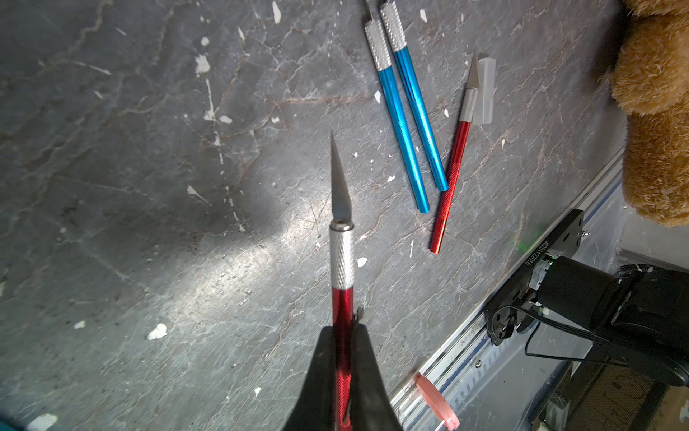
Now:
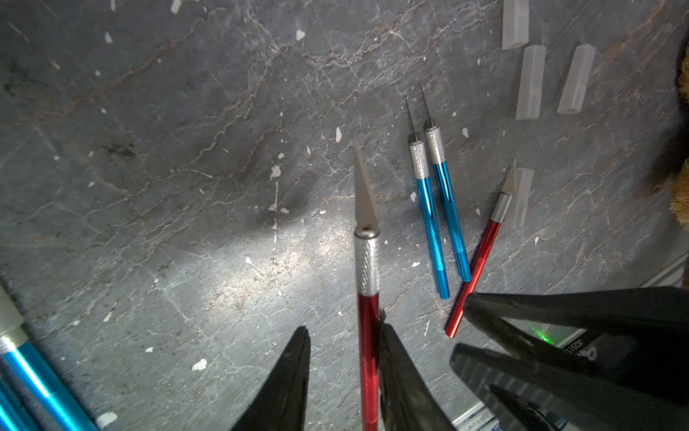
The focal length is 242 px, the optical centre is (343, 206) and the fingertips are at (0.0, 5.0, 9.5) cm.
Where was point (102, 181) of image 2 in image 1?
out of view
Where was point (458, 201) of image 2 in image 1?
[425, 101]
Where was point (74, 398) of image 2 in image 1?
out of view
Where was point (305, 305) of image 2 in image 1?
[276, 239]
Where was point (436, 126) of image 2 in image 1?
[392, 1]
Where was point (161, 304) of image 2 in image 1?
[80, 261]
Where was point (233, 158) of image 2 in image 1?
[136, 44]
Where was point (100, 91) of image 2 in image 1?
out of view
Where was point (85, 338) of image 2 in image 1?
out of view
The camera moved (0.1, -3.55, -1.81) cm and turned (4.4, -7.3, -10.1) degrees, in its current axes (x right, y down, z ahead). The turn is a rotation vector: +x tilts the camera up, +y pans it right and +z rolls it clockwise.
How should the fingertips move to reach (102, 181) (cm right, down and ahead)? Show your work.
Same point in image 1: out of view, so can't triangulate
Depth by eye ~ 10.0 cm
Right of the camera = (x - centre x) * depth / focal length = (102 - 343) * 10.0 / 242 = -10.0 cm
Down from the camera = (y - centre y) * depth / focal length = (181 - 206) * 10.0 / 242 = -1.0 cm
From the fingertips = (right, down, depth) - fingertips = (-10.0, -1.0, 10.0) - (0.0, 5.0, 9.5) = (-10.0, -6.0, 0.5) cm
Is that point where the fingertips would close? no
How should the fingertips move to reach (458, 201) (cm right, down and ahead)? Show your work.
Same point in image 1: (425, 101)
Lens distortion: small, but non-square pixels can throw off triangulation
Depth by eye ~ 16.6 cm
Right of the camera = (x - centre x) * depth / focal length = (458 - 343) * 16.6 / 242 = 7.9 cm
Down from the camera = (y - centre y) * depth / focal length = (201 - 206) * 16.6 / 242 = -0.3 cm
From the fingertips = (right, down, depth) - fingertips = (7.9, -0.3, 16.6) - (0.0, 5.0, 9.5) = (7.9, -5.3, 7.1) cm
Is that point where the fingertips would close? no
